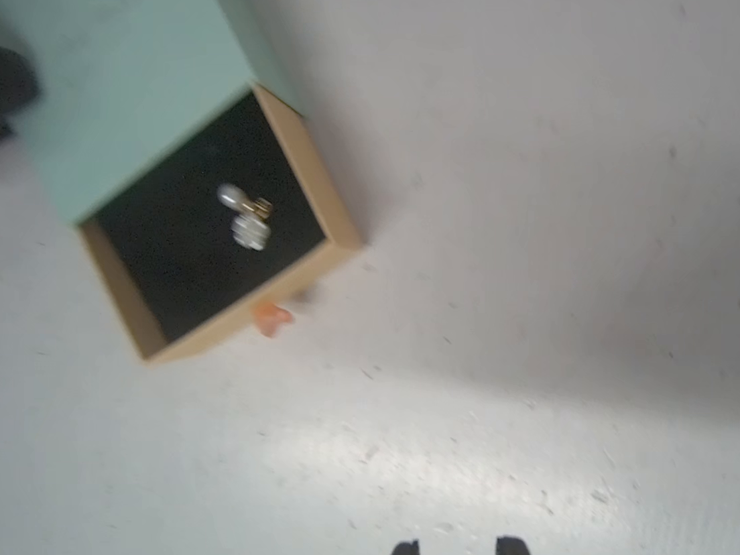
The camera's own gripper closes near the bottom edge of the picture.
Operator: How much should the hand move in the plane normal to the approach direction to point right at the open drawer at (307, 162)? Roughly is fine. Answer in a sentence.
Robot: It's 4 cm to the left and 5 cm up in the gripper's frame.
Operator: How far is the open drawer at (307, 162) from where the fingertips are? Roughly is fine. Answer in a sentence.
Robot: The open drawer at (307, 162) is located 12 cm from the end effector's fingertips.
